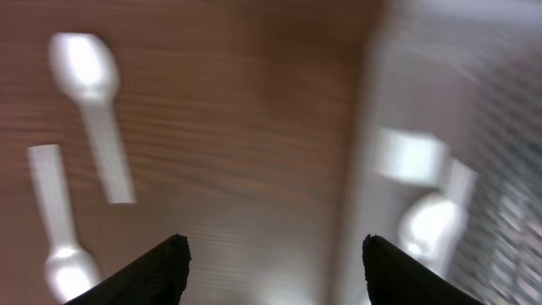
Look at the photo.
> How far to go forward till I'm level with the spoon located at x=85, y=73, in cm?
21.1 cm
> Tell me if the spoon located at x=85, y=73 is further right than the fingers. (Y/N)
N
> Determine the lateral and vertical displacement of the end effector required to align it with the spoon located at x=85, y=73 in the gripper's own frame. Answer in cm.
18.8 cm to the left, 2.3 cm up
